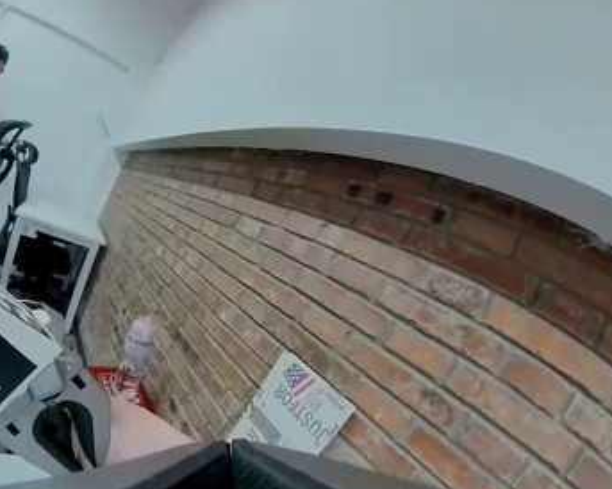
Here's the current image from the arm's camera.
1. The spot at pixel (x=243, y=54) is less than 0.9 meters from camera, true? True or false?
false
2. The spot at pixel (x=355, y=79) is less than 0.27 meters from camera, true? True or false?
false
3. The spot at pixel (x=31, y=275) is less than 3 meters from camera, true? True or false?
true
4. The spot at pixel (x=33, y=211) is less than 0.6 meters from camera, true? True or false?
false
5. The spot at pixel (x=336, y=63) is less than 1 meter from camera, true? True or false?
true
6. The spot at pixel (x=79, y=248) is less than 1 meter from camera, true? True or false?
false
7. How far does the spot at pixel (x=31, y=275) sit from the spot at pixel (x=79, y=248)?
Around 0.60 meters.
